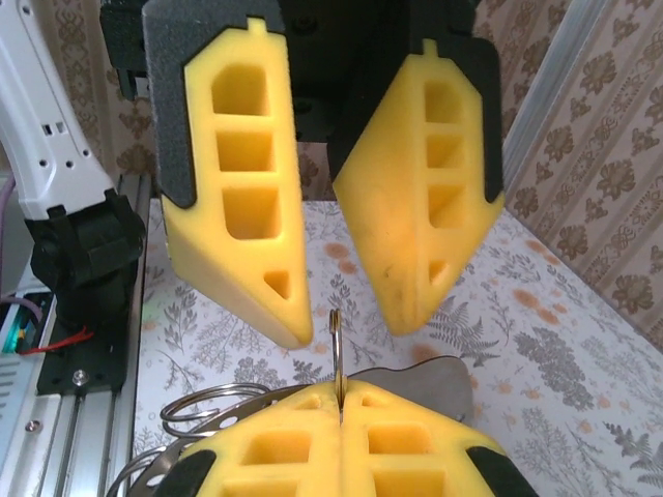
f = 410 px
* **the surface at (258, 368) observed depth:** 43.4 centimetres
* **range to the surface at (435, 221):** 10.1 centimetres
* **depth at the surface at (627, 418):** 48.1 centimetres
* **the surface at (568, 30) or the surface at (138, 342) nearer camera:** The surface at (138, 342)
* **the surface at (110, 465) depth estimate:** 33.1 centimetres
